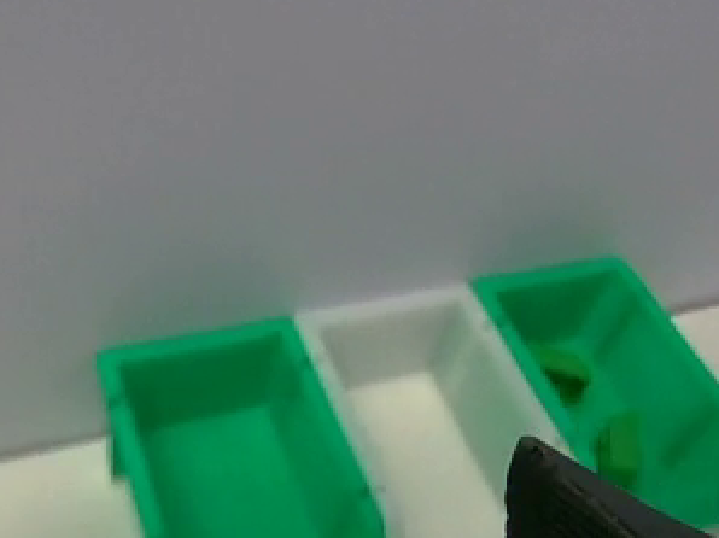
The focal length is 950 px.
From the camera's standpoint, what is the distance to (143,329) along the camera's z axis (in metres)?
0.524

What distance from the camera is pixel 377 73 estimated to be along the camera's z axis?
18.11 inches

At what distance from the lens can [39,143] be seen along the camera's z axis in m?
0.407

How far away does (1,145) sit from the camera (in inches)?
15.71

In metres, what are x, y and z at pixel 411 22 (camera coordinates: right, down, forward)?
(0.023, -0.112, 0.445)

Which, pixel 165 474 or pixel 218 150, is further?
pixel 165 474

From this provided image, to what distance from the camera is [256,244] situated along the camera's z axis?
513mm

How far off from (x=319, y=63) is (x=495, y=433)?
267 mm

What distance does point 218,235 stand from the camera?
49.4 cm

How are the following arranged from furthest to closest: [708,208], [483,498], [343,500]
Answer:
[708,208], [483,498], [343,500]

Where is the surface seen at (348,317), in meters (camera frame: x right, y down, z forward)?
(-0.007, 0.030, 0.579)

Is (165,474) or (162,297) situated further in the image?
(165,474)

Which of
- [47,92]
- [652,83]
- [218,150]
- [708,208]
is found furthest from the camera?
[708,208]

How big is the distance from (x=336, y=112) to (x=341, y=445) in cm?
17.8

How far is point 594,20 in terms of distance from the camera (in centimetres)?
49.3

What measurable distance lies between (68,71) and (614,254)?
40.8 centimetres

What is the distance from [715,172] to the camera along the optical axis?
0.641 metres

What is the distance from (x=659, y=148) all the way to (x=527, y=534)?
49.6 centimetres

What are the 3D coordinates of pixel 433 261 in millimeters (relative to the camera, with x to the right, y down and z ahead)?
(44, -4, 588)

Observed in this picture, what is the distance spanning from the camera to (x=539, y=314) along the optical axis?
661mm

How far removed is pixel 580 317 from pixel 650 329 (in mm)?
62

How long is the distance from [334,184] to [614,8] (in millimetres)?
164

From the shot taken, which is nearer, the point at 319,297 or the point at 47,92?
the point at 47,92
